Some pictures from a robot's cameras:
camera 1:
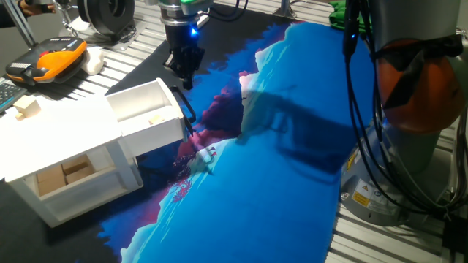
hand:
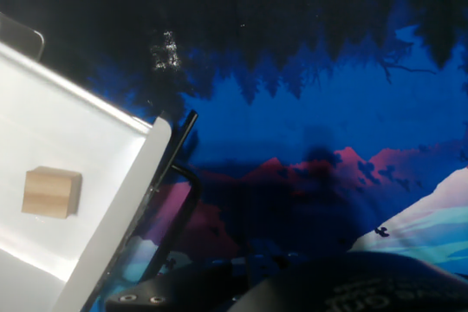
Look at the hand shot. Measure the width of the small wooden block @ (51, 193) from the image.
around 0.039 m

